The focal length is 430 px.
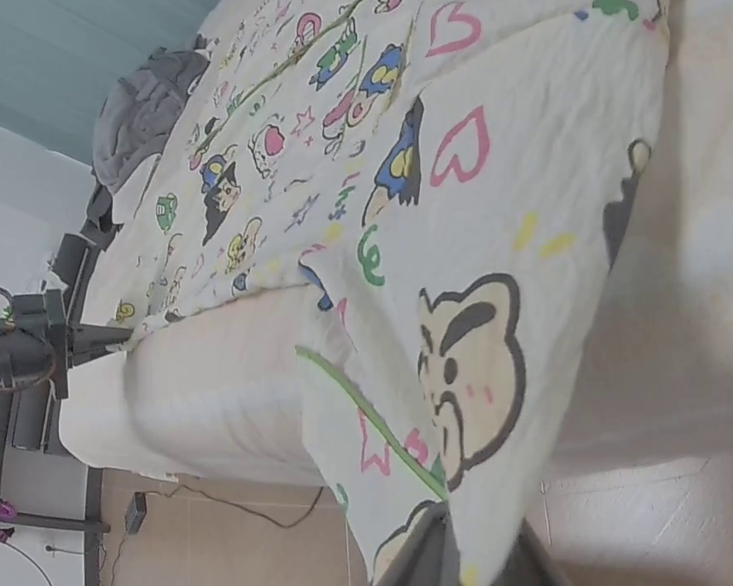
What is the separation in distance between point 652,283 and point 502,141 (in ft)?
0.177

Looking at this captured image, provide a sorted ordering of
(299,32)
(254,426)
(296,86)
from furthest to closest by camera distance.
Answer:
(299,32) > (296,86) > (254,426)

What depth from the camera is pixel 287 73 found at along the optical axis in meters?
0.320

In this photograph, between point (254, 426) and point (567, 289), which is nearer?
point (567, 289)

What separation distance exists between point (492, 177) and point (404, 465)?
7.2cm

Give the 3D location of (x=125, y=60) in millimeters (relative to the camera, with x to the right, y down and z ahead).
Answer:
(-1173, -1053, 1778)

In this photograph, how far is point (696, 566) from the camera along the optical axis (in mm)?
320

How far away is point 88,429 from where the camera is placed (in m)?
0.661

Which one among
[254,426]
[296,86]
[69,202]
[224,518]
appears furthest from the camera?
[69,202]

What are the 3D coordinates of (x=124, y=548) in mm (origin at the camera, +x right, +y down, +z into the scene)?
(-1172, 1167, 1755)

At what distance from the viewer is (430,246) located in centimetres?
9.2

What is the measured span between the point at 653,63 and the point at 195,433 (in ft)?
1.143

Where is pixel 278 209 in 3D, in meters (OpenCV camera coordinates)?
(-0.051, -0.047, 0.244)

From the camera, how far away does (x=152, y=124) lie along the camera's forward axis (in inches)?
31.91

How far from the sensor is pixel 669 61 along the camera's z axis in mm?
91

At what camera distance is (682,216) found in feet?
0.283

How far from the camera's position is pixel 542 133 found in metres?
0.079

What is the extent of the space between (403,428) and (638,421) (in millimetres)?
83

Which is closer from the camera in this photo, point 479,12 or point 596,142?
point 596,142

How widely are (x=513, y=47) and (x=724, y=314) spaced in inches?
3.43

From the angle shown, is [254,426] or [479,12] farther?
[254,426]

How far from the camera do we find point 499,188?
82 mm

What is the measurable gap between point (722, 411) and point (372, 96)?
203mm
